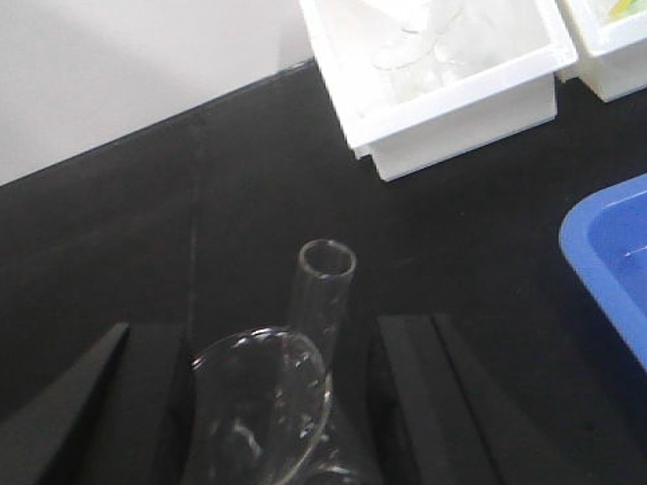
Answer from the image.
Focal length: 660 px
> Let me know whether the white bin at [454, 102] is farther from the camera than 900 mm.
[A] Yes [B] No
B
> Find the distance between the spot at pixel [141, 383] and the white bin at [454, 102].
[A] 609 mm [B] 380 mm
B
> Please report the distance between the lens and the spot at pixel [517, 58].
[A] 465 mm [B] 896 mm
A
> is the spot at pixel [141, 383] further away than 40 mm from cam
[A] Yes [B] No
A
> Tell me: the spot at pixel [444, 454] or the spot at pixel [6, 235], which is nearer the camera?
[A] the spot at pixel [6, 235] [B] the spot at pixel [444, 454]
B
